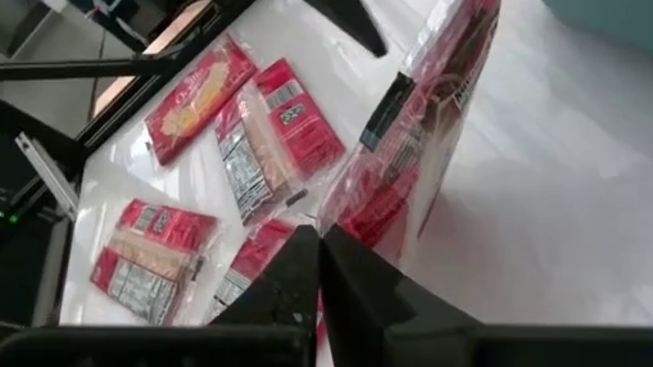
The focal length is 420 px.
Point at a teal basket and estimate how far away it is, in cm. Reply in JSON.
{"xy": [608, 0], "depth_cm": 19.3}
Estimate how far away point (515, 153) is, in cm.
24.1
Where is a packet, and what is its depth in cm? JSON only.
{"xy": [198, 96], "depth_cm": 50.4}
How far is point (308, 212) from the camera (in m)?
0.317
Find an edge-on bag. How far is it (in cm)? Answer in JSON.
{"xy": [386, 184], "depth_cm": 11.8}
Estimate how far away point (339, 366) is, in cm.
8.3
